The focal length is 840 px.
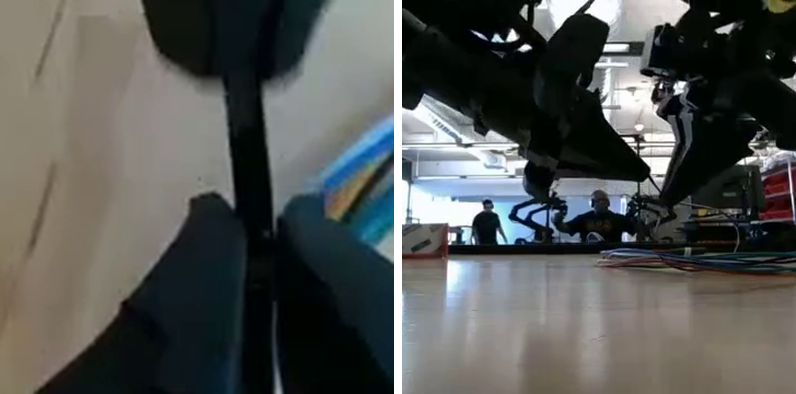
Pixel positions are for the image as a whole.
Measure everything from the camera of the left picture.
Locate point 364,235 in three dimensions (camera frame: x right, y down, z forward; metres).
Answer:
(0.034, 0.007, 0.172)

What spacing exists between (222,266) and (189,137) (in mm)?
76

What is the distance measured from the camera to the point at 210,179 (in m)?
0.159

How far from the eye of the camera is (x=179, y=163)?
0.157m

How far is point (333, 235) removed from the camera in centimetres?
9.4

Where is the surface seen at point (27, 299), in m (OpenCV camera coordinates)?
(-0.030, 0.018, 0.149)

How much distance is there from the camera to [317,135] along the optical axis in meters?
0.167

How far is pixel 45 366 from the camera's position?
5.92 inches

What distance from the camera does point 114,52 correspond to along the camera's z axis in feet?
0.498

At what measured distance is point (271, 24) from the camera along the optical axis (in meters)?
0.074

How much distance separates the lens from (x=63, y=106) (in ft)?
0.489

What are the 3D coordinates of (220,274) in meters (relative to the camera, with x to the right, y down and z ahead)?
(0.002, 0.007, 0.083)

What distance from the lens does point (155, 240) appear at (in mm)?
156
